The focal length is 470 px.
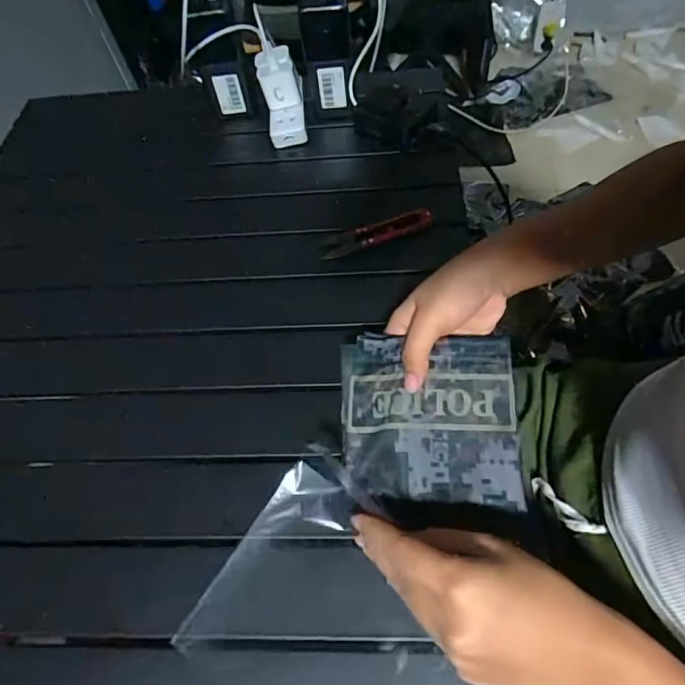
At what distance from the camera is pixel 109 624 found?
0.335 m

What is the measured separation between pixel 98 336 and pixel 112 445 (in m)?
0.113

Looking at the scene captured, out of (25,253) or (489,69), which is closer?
(25,253)

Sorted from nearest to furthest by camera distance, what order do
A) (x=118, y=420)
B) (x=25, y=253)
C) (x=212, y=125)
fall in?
(x=118, y=420)
(x=25, y=253)
(x=212, y=125)

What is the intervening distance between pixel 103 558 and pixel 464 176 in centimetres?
102.1

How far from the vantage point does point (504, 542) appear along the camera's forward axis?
10.74 inches

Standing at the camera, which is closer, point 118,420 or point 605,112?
point 118,420

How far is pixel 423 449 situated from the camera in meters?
0.340

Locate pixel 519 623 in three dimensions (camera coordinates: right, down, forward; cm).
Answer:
(8.6, 13.5, 24.1)

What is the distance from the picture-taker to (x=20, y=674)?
328 millimetres

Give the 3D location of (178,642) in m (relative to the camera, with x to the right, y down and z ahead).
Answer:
(-0.106, 0.192, 0.324)

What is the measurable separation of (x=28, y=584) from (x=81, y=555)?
0.126ft

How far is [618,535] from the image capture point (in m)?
0.335

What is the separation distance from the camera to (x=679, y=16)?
123.1 cm

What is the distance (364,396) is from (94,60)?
1.125 m

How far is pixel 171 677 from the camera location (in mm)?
317

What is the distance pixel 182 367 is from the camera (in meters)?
0.425

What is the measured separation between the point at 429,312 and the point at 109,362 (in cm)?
30.0

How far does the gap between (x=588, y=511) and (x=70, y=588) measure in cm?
38.4

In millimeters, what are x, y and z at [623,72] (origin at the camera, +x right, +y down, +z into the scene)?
(758, -731, 1203)

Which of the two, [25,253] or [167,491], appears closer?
[167,491]

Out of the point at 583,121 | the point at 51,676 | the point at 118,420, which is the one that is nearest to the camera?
the point at 51,676

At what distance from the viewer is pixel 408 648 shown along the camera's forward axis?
310mm
